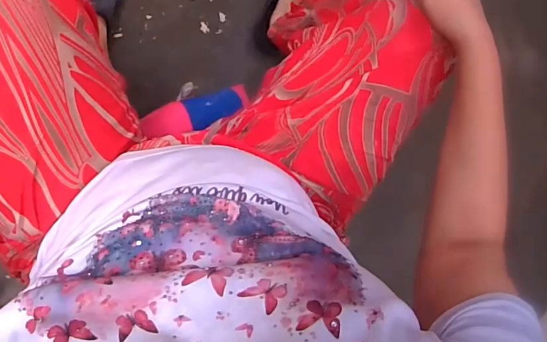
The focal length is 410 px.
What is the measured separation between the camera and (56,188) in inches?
13.08

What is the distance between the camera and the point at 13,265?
0.365 m

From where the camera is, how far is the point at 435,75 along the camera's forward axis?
41.1 cm

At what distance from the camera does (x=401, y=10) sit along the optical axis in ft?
1.300

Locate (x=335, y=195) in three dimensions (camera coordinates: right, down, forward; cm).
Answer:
(7.0, 2.9, 45.0)

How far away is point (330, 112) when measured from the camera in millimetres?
427

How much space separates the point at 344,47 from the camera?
43.6 centimetres

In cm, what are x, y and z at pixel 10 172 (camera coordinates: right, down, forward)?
(-22.4, 1.1, 30.5)

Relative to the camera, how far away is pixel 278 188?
1.238 ft

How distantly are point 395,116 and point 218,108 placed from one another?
0.871 feet

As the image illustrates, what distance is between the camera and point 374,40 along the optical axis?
1.354 ft

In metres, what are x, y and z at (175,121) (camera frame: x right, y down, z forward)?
(-0.132, -0.066, 0.536)

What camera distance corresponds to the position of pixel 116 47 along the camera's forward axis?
0.682m
